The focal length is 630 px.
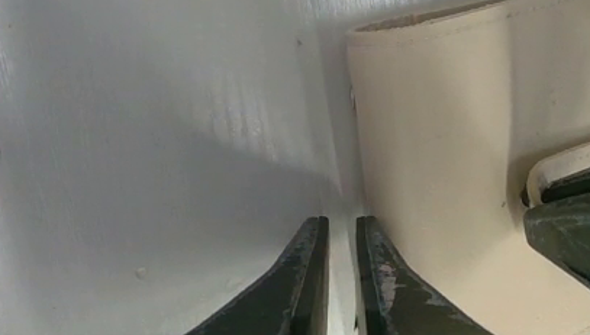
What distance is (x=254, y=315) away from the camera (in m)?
0.088

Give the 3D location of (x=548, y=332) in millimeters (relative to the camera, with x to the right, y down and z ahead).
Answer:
(70, 45, 167)

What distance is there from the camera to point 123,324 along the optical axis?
13.6 cm

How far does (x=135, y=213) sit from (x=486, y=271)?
84 millimetres

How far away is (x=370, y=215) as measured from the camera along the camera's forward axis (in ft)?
0.492

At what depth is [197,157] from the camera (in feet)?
0.439

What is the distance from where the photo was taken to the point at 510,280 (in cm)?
15.7

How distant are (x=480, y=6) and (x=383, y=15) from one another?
0.92 inches

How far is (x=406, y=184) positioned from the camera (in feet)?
0.456

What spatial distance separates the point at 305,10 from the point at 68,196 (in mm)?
61

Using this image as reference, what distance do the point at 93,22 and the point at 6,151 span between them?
0.028m

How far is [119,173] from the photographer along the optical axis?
0.420 ft

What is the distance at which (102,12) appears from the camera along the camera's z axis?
11.9cm

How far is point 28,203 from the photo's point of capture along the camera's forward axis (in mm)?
122

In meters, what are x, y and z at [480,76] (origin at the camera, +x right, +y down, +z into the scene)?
(0.042, -0.021, 0.138)

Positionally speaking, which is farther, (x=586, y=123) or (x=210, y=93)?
(x=586, y=123)

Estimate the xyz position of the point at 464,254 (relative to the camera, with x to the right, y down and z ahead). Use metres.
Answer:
(0.041, 0.021, 0.149)

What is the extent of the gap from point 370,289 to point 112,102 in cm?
6.2

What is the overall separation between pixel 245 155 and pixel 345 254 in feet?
0.124

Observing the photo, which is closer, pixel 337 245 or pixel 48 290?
pixel 48 290

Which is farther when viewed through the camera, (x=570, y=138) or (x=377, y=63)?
(x=570, y=138)
